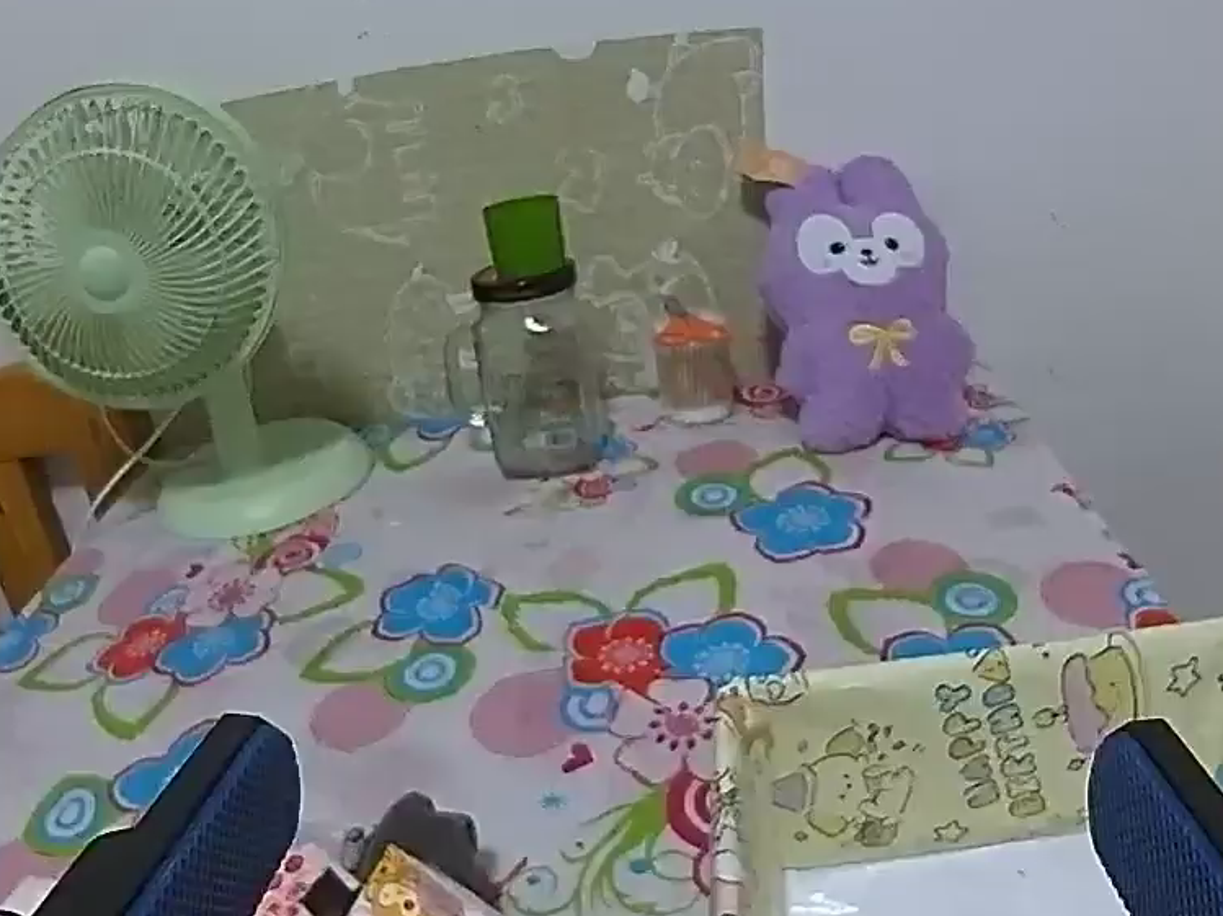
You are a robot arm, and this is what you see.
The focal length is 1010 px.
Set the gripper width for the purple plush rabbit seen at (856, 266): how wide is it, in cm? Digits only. 12.1
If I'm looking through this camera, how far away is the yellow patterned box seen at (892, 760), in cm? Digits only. 31.8
